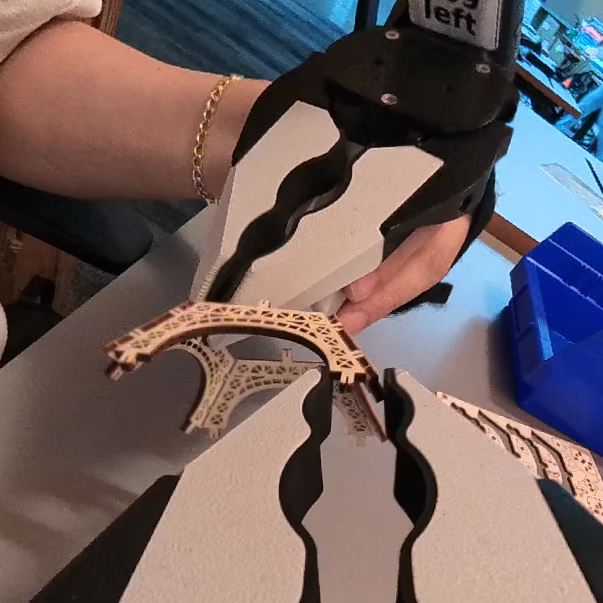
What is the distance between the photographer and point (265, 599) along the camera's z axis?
0.07 metres

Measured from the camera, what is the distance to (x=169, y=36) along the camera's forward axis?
9.721ft

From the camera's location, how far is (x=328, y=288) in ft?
0.59

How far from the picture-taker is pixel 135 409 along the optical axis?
0.27m

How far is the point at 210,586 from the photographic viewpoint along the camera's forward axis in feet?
0.23

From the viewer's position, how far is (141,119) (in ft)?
1.14

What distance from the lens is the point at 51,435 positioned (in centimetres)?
24.0

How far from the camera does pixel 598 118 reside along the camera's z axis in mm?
4237

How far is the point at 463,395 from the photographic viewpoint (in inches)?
16.18

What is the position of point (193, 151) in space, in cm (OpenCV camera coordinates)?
(-5.7, -7.7, 33.9)
